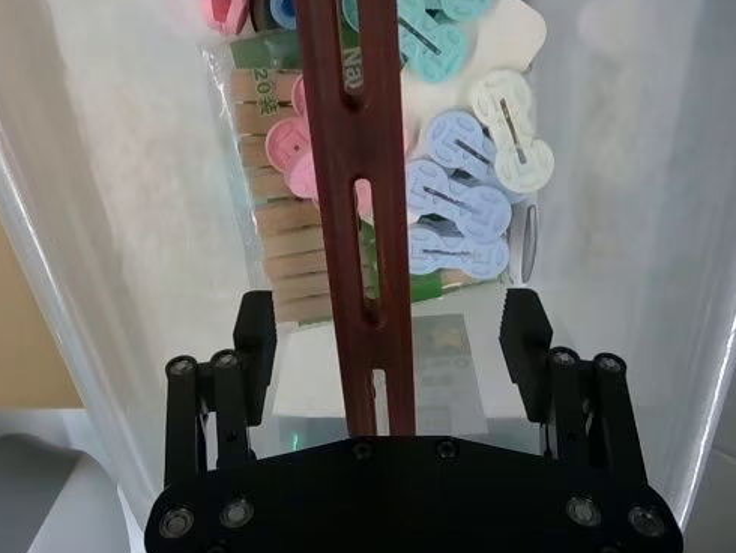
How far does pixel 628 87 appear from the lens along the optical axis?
0.288 m

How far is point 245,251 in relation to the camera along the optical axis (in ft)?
1.141

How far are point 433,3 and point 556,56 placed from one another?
0.248 ft

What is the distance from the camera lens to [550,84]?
0.946 ft

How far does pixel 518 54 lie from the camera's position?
259 millimetres

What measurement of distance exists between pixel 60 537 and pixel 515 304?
0.498 meters

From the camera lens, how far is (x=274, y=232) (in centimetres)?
29.2

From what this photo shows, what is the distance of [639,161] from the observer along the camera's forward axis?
0.308m

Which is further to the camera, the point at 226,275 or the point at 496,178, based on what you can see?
the point at 226,275

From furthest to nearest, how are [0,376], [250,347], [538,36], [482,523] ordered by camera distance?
[0,376] > [538,36] > [250,347] > [482,523]

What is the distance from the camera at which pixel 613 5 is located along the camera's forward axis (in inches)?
10.54

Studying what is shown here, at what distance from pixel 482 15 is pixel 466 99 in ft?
0.118

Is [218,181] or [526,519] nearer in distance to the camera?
[526,519]

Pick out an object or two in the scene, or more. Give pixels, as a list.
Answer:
- long dark red-brown bar handle [349,114]

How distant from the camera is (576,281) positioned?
0.351 metres

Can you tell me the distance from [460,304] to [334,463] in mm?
223

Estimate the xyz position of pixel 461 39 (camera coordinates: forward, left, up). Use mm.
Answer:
(248, -40, 101)

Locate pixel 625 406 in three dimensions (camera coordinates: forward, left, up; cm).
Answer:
(14.7, -6.3, -3.2)
